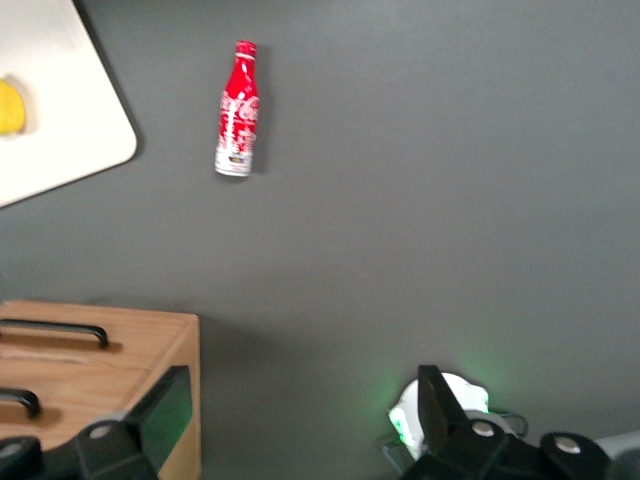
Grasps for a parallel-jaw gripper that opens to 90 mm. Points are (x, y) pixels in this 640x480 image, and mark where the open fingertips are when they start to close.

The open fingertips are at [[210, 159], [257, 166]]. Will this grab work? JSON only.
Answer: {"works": false, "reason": "off_balance"}

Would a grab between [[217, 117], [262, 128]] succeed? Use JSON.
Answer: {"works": true}

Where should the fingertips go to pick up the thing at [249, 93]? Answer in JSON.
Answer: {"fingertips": [[216, 106], [264, 115]]}

